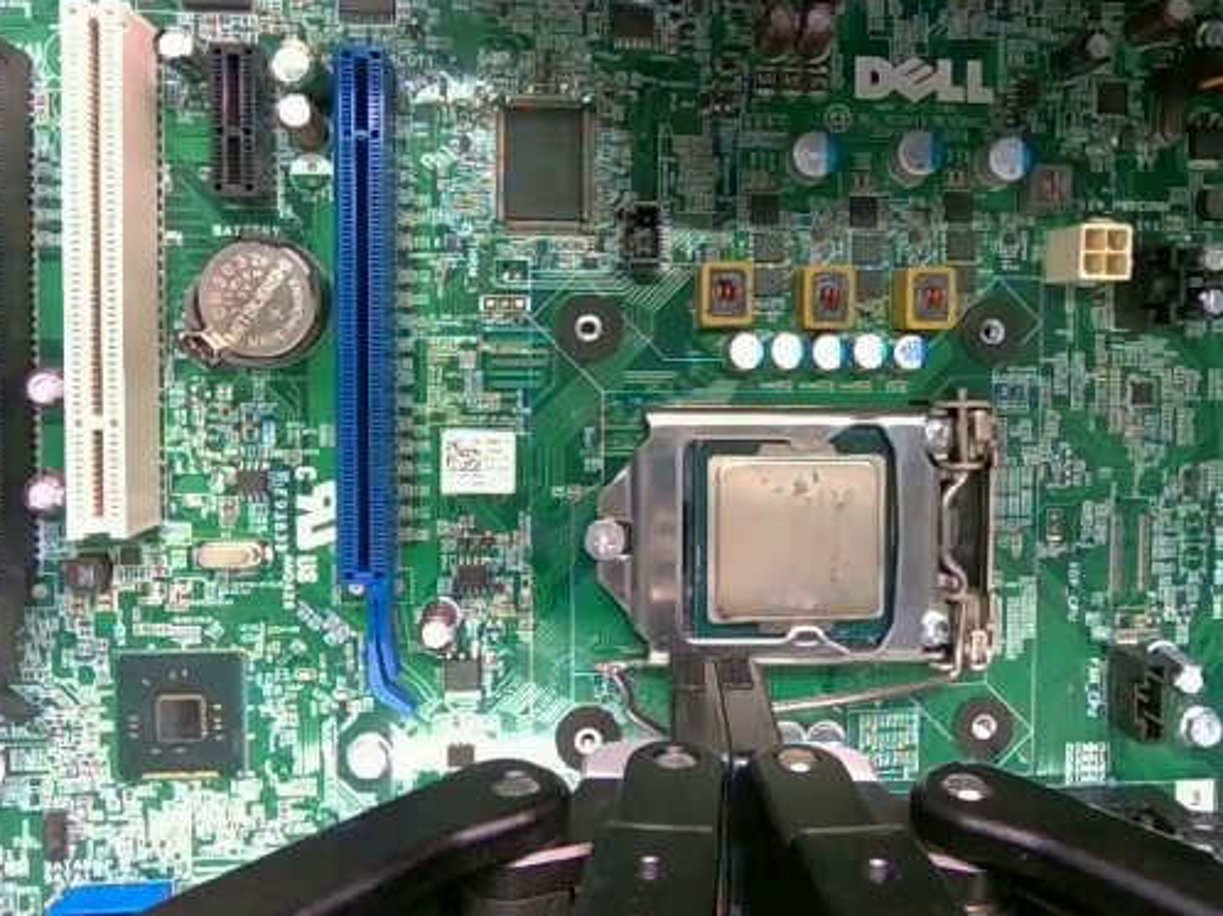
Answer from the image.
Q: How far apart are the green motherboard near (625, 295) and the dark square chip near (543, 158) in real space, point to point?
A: Roughly 2.8 centimeters.
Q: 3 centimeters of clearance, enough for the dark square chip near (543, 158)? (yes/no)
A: Yes.
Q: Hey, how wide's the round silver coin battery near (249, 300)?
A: Roughly 2.4 centimeters.
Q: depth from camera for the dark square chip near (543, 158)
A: Roughly 17.4 centimeters.
